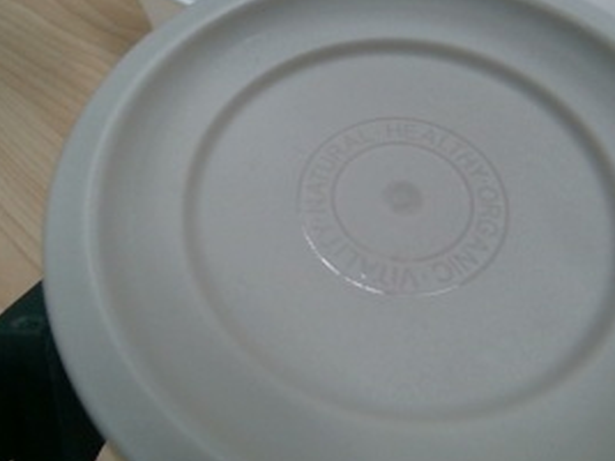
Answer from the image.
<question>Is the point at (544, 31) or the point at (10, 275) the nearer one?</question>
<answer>the point at (544, 31)</answer>
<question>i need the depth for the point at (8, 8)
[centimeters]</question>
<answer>29.9 centimetres</answer>
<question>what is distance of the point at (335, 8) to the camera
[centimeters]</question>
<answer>9.0 centimetres</answer>
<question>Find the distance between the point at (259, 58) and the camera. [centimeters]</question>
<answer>8.7 centimetres</answer>
